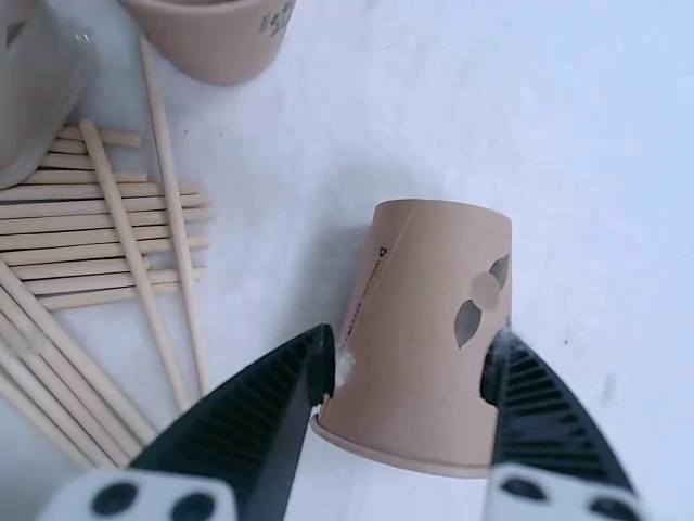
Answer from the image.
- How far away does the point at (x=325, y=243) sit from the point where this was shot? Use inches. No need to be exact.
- Approximately 8 inches
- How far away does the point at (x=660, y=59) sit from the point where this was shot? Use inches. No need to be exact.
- Approximately 10 inches
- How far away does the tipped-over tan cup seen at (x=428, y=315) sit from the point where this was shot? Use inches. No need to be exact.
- Approximately 6 inches
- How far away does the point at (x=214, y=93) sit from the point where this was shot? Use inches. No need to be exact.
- Approximately 8 inches
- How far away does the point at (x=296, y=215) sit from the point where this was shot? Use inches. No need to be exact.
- Approximately 8 inches
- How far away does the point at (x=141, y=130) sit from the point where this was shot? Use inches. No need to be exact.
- Approximately 8 inches
